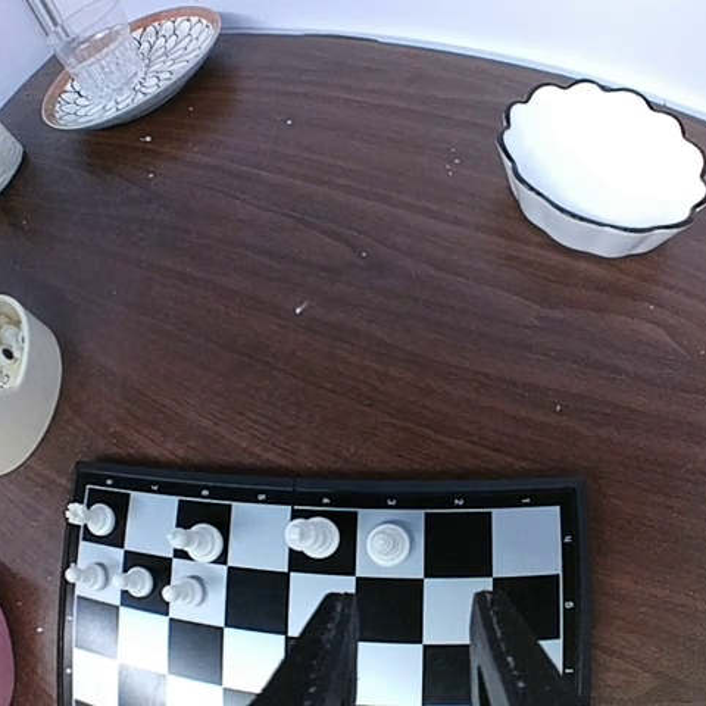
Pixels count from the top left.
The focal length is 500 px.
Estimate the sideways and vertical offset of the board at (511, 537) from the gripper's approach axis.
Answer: Go 47 mm right and 80 mm down.
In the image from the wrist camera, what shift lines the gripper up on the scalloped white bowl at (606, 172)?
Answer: I'd say 137 mm right and 73 mm up.
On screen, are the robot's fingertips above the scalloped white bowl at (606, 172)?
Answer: No.
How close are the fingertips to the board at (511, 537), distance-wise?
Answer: 138 mm, roughly.
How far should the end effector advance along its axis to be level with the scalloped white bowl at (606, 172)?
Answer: It's 274 mm.
